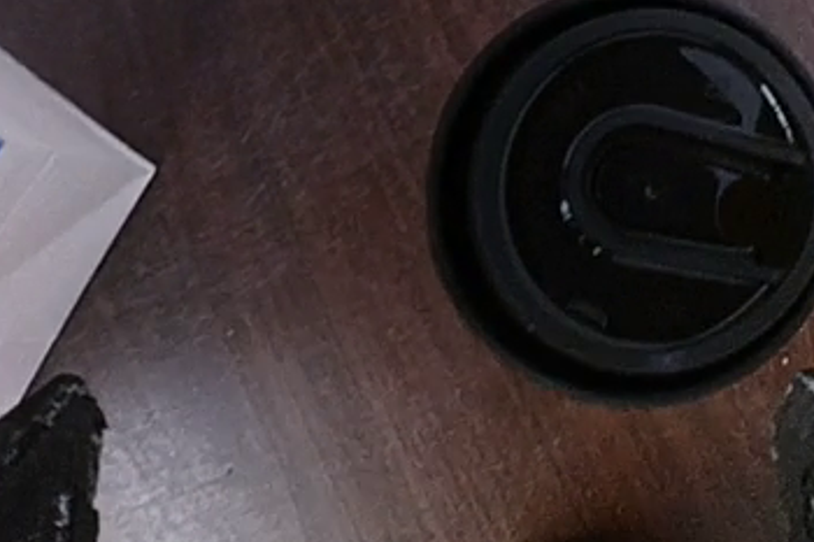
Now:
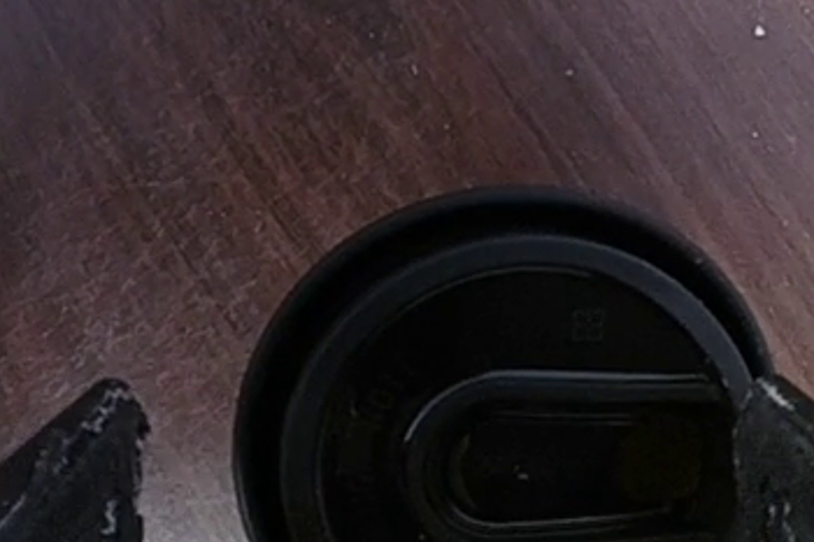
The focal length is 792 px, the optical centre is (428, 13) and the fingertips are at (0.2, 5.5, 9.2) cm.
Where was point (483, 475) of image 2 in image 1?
[621, 185]
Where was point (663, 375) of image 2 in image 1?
[769, 137]
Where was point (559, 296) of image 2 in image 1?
[701, 63]
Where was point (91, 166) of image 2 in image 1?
out of view
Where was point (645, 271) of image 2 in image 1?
[768, 59]
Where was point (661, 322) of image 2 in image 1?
[774, 101]
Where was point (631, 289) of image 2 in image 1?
[755, 71]
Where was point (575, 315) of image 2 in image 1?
[710, 79]
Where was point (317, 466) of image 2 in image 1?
[502, 170]
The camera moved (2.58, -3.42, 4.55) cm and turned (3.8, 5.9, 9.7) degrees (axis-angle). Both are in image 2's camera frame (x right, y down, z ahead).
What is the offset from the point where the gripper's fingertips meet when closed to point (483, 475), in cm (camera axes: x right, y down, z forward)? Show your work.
In image 1: (621, 185)
Lens distortion: too large to triangulate
Estimated depth ≈ 10.4 cm
Right of the camera ≈ 0.8 cm
Down from the camera ≈ 6.9 cm
Offset = (right, down, depth) - fingertips = (0.8, 6.9, 10.4) - (0.2, 5.5, 9.2) = (0.6, 1.4, 1.2) cm
If I closed now, would that point be between the fingertips? no
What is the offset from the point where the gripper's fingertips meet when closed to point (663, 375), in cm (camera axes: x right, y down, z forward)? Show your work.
In image 1: (769, 137)
Lens distortion: too large to triangulate
Estimated depth ≈ 10.8 cm
Right of the camera ≈ 3.6 cm
Down from the camera ≈ 5.5 cm
Offset = (right, down, depth) - fingertips = (3.6, 5.5, 10.8) - (0.2, 5.5, 9.2) = (3.4, 0.0, 1.6) cm
If I closed now, would that point be between the fingertips? maybe
